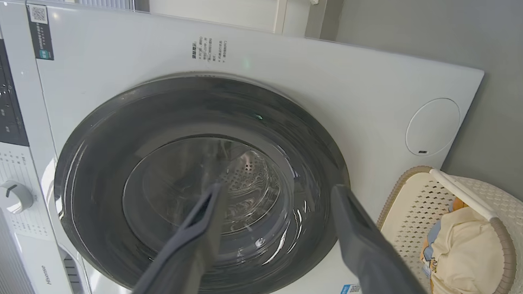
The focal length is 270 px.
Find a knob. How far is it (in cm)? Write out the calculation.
Position in the image: (11, 197)
Edge pixels: (4, 182), (22, 211)
Apparent size = sqrt((22 - 4)**2 + (211 - 182)**2) = 34 px
True size ~ 5.2 cm
Distance = focal length * true size / apparent size = 270 * 5.2 / 34 = 41.3 cm
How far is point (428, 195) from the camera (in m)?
0.466
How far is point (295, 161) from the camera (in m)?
0.406
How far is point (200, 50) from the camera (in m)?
0.348
